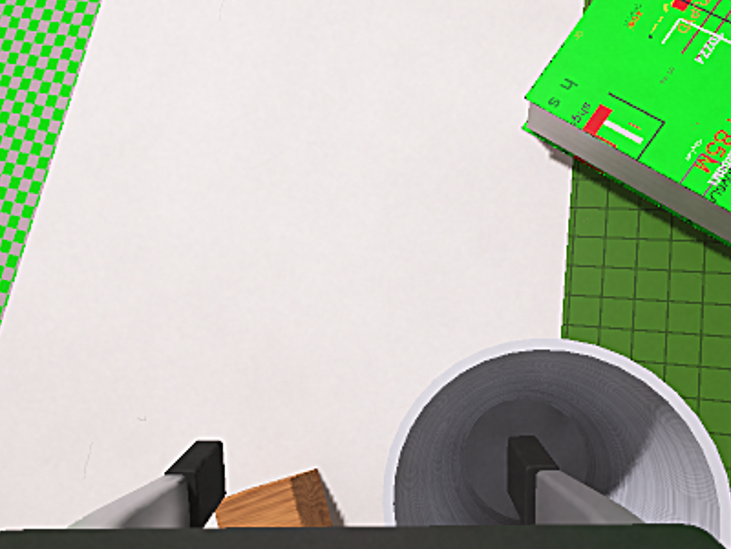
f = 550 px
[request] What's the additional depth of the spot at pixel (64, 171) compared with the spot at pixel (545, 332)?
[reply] Approx. 8.4 centimetres
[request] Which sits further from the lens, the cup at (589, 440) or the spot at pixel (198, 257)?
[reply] The spot at pixel (198, 257)
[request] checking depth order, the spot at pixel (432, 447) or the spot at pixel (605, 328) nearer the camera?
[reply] The spot at pixel (432, 447)
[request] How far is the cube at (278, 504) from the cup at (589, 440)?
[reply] Approx. 13.4 centimetres
